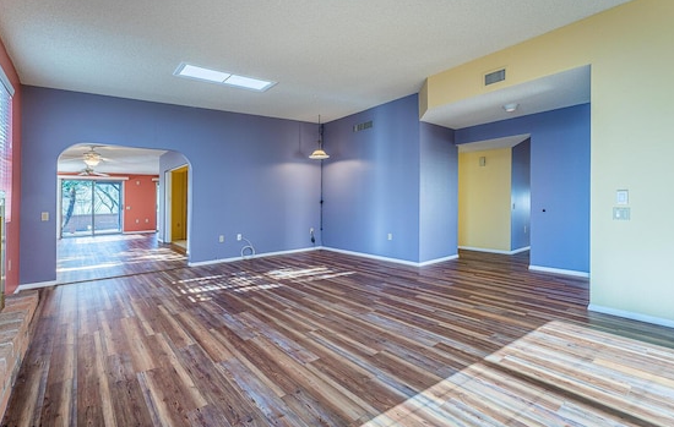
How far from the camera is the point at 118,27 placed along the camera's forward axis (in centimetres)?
332

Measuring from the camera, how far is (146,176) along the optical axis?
14455 mm

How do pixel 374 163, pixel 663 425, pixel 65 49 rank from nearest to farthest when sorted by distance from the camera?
pixel 663 425
pixel 65 49
pixel 374 163

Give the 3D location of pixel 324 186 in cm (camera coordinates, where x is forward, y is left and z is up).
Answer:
(802, 33, 68)

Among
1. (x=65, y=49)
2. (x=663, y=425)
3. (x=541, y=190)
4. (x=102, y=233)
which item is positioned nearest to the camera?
(x=663, y=425)

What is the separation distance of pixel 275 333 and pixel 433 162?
4.46 metres

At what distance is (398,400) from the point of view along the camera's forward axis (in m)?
2.05

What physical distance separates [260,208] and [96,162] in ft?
15.6

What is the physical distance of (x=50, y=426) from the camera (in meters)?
1.77

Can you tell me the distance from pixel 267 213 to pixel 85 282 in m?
3.41

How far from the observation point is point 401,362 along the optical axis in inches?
99.2

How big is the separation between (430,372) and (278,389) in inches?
42.7

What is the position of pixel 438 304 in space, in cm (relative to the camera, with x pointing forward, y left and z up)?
(390, -120, -107)

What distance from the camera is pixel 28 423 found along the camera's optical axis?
1.78m

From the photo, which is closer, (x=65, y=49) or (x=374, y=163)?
(x=65, y=49)

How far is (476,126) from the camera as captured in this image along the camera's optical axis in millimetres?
6414

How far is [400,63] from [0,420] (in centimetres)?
502

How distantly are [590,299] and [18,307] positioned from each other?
18.1 feet

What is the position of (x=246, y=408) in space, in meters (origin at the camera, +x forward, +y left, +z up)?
(1.97, 0.55, -1.18)

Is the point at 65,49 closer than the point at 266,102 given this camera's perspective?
Yes

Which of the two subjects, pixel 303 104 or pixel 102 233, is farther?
pixel 102 233

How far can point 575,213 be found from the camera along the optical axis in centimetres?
533

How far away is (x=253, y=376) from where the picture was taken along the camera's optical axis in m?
2.33
